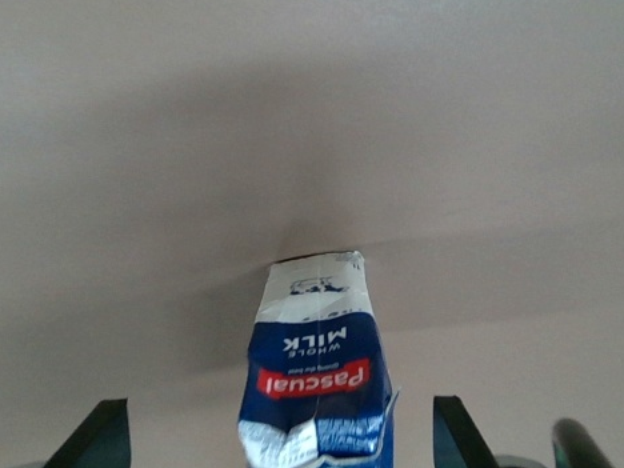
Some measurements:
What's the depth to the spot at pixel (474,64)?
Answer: 351 millimetres
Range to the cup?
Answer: Not in frame
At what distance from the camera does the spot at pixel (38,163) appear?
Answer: 388 millimetres
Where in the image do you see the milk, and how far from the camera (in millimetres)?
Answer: (320,410), 228 millimetres
